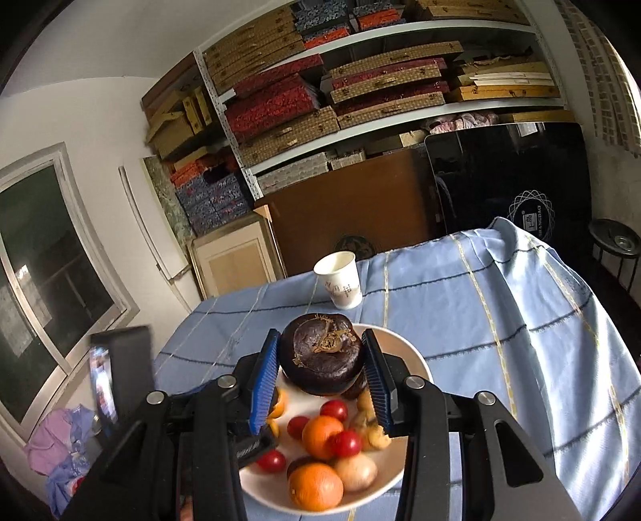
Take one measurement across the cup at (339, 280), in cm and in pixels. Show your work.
Physical size ~ 6.7 cm
Edge pixels: (320, 284), (358, 277)
Size in pixels = sqrt((358 - 320)**2 + (284 - 277)**2) = 39 px
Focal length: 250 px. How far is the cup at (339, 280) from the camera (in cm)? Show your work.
Distance = focal length * physical size / size in pixels = 250 * 6.7 / 39 = 42.9 cm
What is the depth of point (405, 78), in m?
0.807
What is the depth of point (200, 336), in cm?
52.6
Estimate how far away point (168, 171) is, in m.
1.391
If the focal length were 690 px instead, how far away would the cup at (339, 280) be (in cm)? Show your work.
Distance = focal length * physical size / size in pixels = 690 * 6.7 / 39 = 118.5 cm
